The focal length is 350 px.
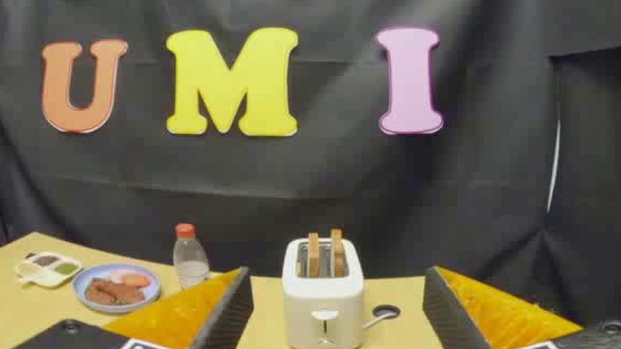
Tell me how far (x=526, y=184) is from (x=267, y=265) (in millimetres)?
719

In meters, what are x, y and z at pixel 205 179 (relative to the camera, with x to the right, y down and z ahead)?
(-0.267, 0.022, 0.868)

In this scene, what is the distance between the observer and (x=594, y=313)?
0.57 m

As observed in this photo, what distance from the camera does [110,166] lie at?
2.817 feet

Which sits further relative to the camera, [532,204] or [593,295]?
[532,204]

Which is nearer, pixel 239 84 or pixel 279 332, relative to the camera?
pixel 279 332

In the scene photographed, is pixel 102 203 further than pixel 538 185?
Yes

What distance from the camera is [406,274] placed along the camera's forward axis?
0.91 metres

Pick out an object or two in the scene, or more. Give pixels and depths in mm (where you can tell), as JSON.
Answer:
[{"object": "little white tray", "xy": [48, 269]}, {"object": "small clear bottle", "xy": [191, 257]}, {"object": "blue plate", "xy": [114, 287], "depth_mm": 617}, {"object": "white toaster", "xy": [323, 307], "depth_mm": 468}]

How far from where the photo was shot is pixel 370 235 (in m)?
0.89

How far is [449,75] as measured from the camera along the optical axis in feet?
2.56

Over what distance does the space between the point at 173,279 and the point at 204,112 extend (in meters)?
0.48

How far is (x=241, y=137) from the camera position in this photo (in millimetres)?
850

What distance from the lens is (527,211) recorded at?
80.3cm

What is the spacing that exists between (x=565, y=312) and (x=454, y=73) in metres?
0.81

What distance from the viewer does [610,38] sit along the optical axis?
1.713 feet

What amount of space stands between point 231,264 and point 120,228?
339 millimetres

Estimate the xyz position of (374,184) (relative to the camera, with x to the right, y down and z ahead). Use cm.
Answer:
(15.5, 3.0, 85.7)
